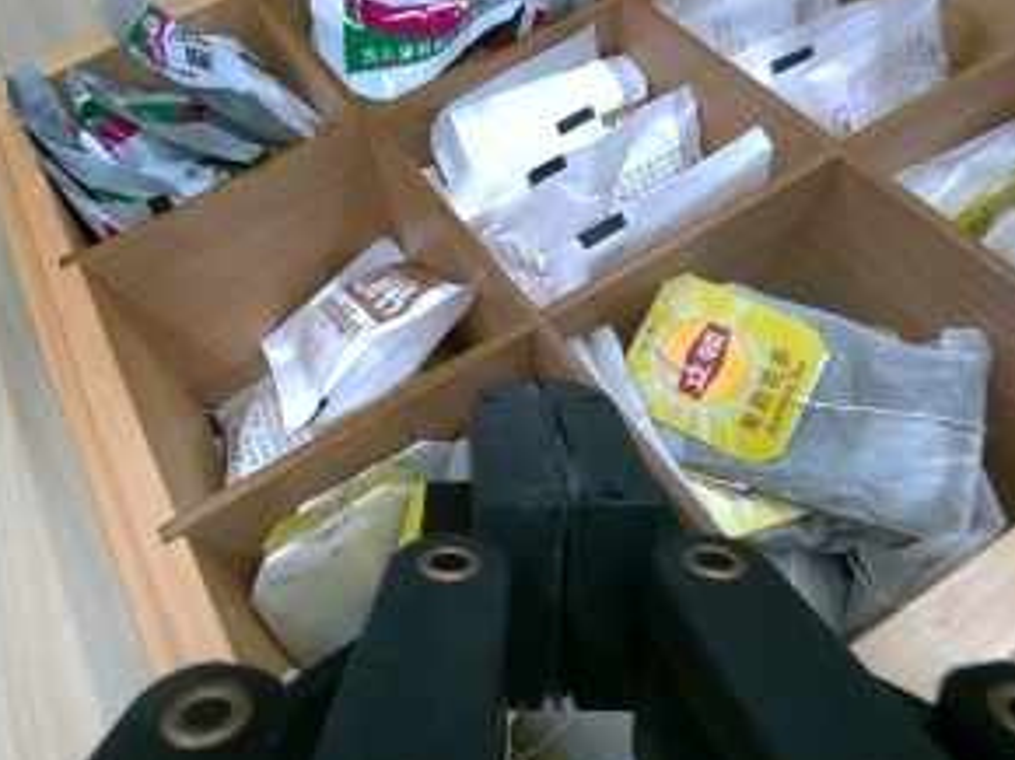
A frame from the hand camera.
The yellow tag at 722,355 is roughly 0.031 meters across.
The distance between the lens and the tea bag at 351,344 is 0.155 meters.
